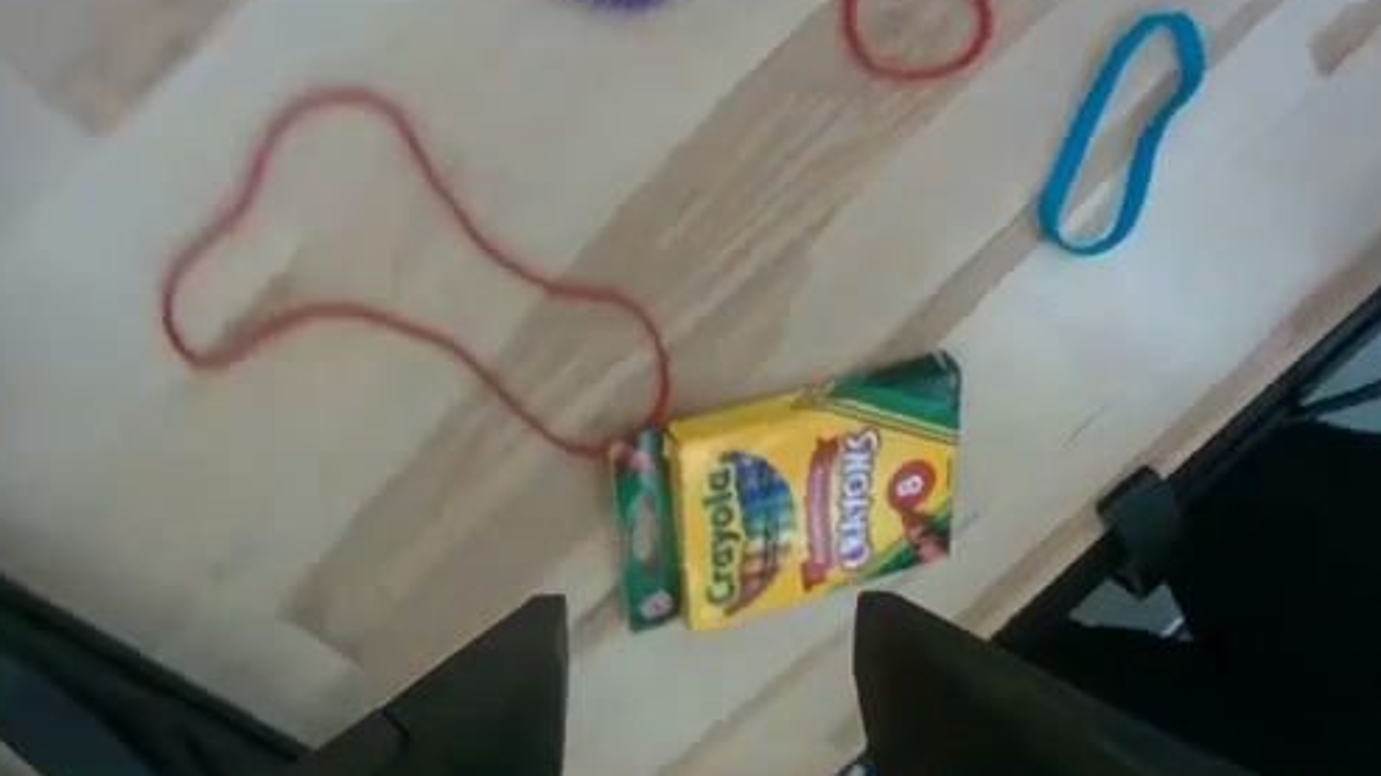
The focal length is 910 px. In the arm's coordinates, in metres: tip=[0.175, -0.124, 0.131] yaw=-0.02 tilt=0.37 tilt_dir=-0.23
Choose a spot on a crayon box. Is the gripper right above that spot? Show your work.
Crayon box: at (796, 491)
Going straight down, the gripper lands at: (481, 328)
Gap right in the picture ≈ 0.090 m
Gap up in the picture ≈ -0.058 m
Picture right, in the arm's axes = (cos(yaw), sin(yaw)) = (cos(-0.02), sin(-0.02)) = (1.000, -0.020)
Picture up, in the arm's axes = (-sin(yaw), cos(yaw)) = (0.020, 1.000)
Move = gap right * picture right + gap up * picture up = 0.090 * (1.000, -0.020) + (-0.058) * (0.020, 1.000) = (0.089, -0.060) m
Goal = tip + move = (0.175, -0.124) + (0.089, -0.060) = (0.264, -0.184) m
Length of the move = sqrt(0.089^2 + (-0.060)^2) = 0.107 m
Lined up (within 0.02 m)? 0.107 >= 0.02, so no
